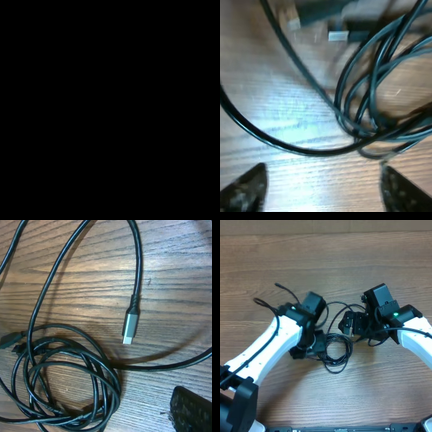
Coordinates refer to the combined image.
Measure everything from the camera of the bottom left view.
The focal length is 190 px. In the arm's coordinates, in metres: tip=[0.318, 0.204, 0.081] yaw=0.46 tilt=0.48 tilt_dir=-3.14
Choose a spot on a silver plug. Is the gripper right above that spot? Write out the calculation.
Silver plug: pixel (129, 328)
Going straight down, the gripper lands at: (120, 343)
Gap right in the image ≈ 0.008 m
Gap up in the image ≈ 0.016 m
Image right, in the arm's axes = (cos(yaw), sin(yaw)) = (cos(0.46), sin(0.46)) = (0.896, 0.444)
Image up, in the arm's axes = (-sin(yaw), cos(yaw)) = (-0.444, 0.896)
Move = gap right · image right + gap up · image up = 0.008 · (0.896, 0.444) + 0.016 · (-0.444, 0.896) = (0.000, 0.018) m
Target = tip + move = (0.318, 0.204) + (0.000, 0.018) = (0.318, 0.222) m
Distance to move = √(0.000² + 0.018²) = 0.018 m
Lined up (within 0.02 m)? 0.018 < 0.02, so yes
